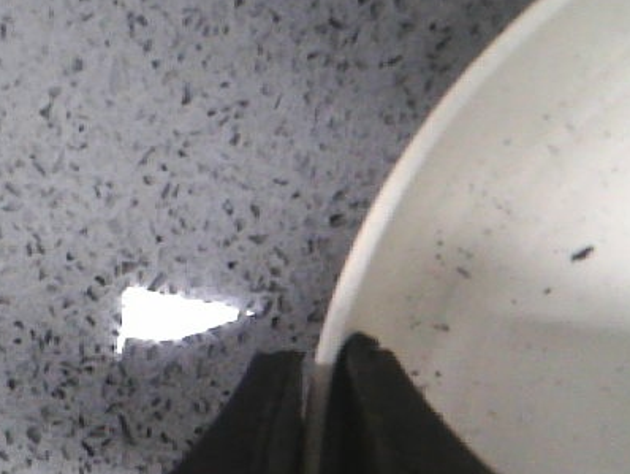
Seen from the camera, of the point at column 241, row 441 and the point at column 173, row 294 the further one is the point at column 173, row 294.
By my estimate, the point at column 185, row 162 is 14.2 centimetres from the camera.
In camera coordinates, the point at column 458, row 303 has a depth of 14.0 centimetres.
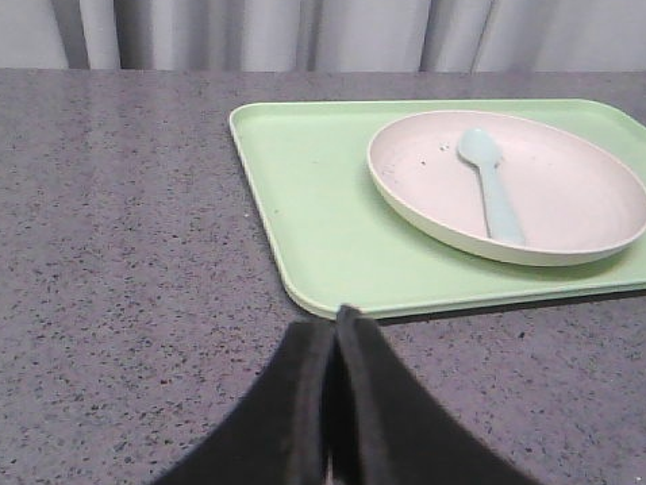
Seen from the camera, of the point at column 507, row 423 and the point at column 620, row 39 the further one is the point at column 620, row 39.
By my estimate, the point at column 539, row 72 is 74.4 centimetres from the camera.
In camera coordinates, the point at column 419, row 304 has a depth of 36.3 centimetres.
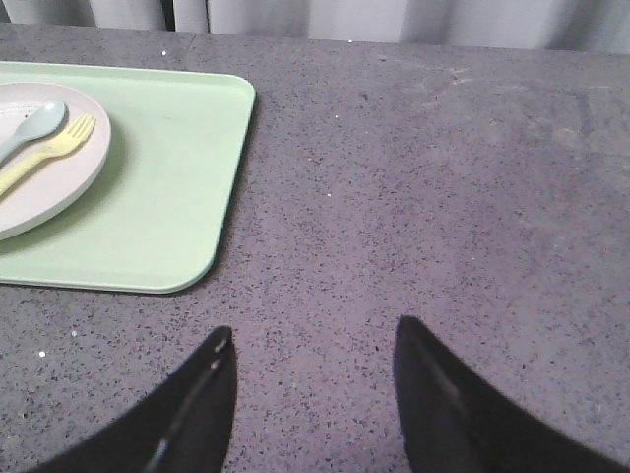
Seen from the camera, of the point at column 275, row 207 and the point at column 356, row 315 the further one is the point at column 275, row 207.
By my estimate, the point at column 351, row 333 is 32.8 centimetres from the camera.
In camera coordinates, the point at column 389, row 215 has a depth of 40.0 centimetres.
